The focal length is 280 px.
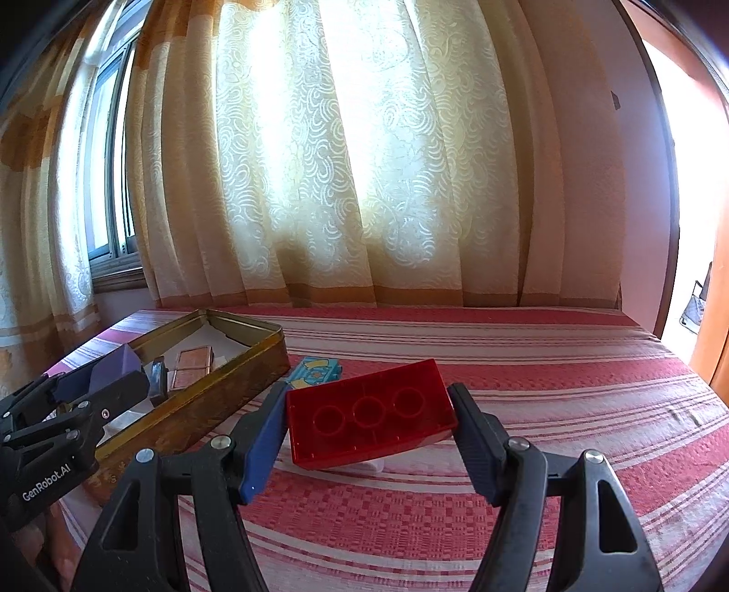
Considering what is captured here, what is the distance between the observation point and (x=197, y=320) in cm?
38.5

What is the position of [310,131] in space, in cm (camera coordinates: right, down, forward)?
(-9.0, -28.6, 36.5)

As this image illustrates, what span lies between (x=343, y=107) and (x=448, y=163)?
0.633 feet

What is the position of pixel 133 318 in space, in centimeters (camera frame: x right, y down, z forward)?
(-58.6, 1.1, 51.9)

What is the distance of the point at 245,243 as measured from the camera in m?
0.46

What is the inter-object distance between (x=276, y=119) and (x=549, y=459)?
56.9 cm

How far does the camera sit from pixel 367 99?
35.7 centimetres

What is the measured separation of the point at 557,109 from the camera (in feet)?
0.93

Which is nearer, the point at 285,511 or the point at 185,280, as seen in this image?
the point at 285,511

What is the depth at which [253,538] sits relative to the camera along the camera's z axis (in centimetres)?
12.6

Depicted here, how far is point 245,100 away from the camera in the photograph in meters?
0.37

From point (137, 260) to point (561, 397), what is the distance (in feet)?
3.42

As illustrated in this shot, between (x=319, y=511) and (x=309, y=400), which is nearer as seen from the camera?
(x=309, y=400)

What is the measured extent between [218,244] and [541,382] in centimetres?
56.6

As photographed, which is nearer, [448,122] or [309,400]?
[309,400]

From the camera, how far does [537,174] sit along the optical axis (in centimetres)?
33.9

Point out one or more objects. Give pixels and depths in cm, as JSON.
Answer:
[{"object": "red brick", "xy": [369, 418], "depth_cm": 10.2}, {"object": "tray", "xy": [205, 405], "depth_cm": 21.3}]

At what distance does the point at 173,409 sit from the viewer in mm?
183
